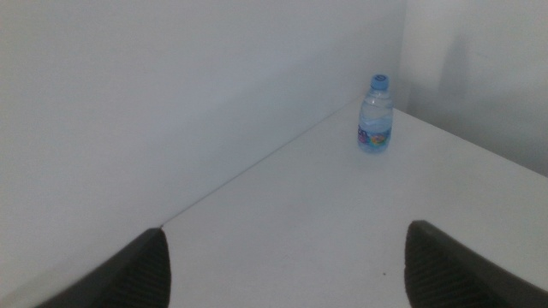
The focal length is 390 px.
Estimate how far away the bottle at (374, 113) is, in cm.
75.5
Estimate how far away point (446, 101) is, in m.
0.969
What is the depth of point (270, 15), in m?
0.651
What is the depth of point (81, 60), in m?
0.485
